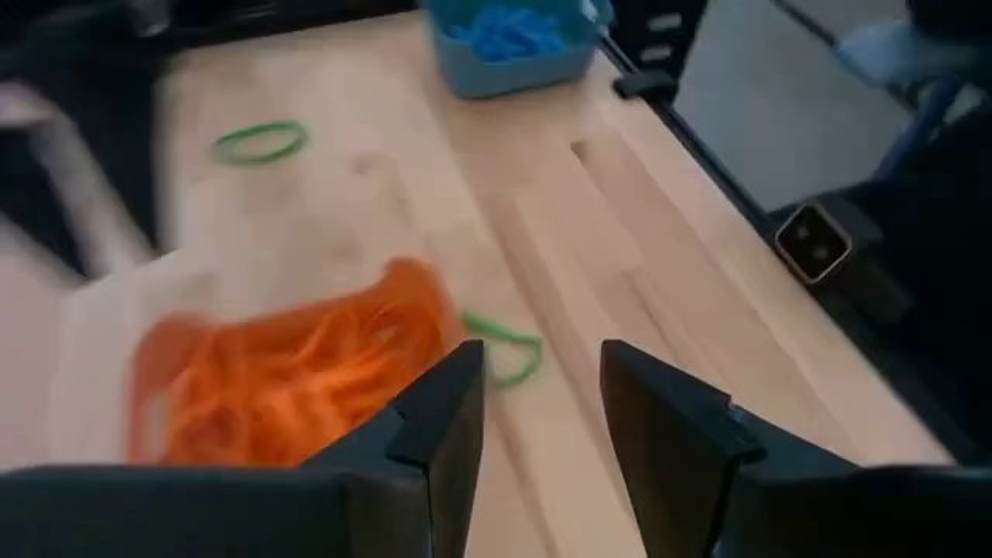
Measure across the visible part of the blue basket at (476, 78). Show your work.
True size ~ 13.8 cm
Edges: (436, 48), (594, 48)
Size in the image = 594 - 436 = 158 px
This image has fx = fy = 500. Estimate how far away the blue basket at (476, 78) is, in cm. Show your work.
Distance = focal length * true size / size in the image = 500 * 13.8 / 158 = 43.7 cm
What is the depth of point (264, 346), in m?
0.277
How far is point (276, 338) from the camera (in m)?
0.279
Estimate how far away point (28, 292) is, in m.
0.326
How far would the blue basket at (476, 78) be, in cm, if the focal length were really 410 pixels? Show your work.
Distance = focal length * true size / size in the image = 410 * 13.8 / 158 = 35.8 cm
